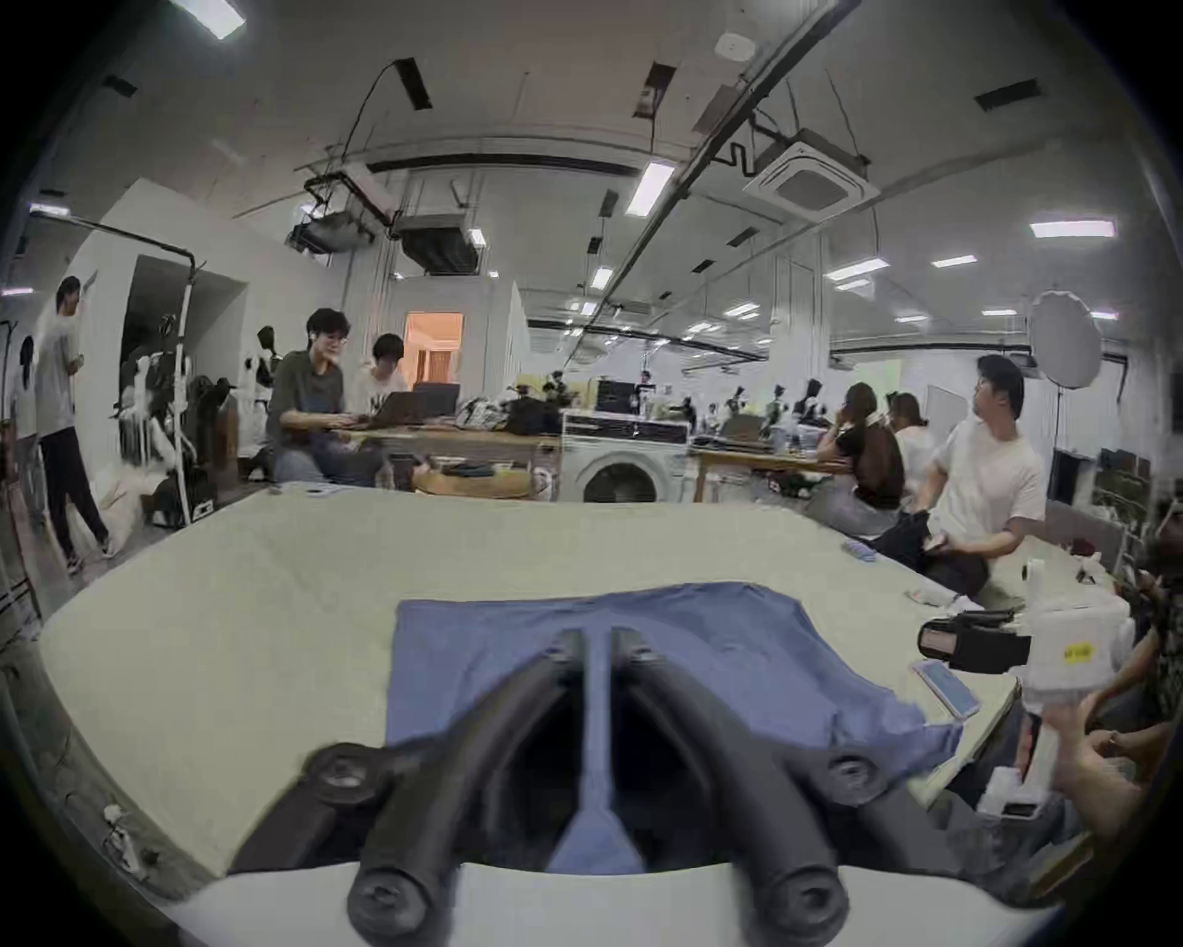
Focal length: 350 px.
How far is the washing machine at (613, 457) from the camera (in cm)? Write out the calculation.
True size ≈ 57.5 cm
Edges: (563, 455), (686, 462)
Size in the image = √((686 − 563)² + (462 − 455)²) = 123 px
Depth = focal length × true size ÷ size in the image = 350 × 57.5 ÷ 123 = 163.6 cm
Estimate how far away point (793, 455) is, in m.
1.75
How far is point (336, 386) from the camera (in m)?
1.50
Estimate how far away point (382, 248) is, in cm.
452.3
